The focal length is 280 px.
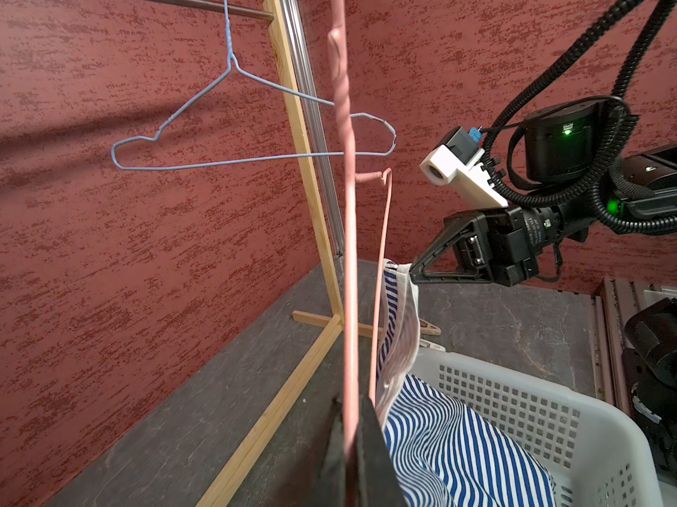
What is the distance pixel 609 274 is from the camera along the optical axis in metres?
0.604

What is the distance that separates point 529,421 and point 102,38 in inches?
32.18

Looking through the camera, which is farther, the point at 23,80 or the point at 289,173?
the point at 289,173

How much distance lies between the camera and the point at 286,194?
0.821 meters

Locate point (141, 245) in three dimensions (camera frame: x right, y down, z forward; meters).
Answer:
(-0.366, -0.014, 0.548)

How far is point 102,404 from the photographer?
531 millimetres

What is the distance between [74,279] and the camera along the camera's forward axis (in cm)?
47.9

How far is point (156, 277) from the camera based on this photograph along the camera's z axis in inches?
22.61

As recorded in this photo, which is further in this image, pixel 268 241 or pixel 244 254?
pixel 268 241

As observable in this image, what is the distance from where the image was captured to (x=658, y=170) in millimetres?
244

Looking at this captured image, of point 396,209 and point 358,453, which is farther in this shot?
point 396,209

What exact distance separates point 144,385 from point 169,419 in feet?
0.284

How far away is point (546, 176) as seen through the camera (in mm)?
267

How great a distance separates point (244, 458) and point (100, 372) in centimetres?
31.0

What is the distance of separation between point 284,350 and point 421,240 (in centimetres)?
48.5

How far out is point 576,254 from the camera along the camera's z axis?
625 mm

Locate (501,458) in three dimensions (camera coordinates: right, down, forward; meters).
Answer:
(0.174, 0.205, 0.297)

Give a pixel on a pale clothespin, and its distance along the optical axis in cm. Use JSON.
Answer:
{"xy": [430, 328], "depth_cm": 58.9}
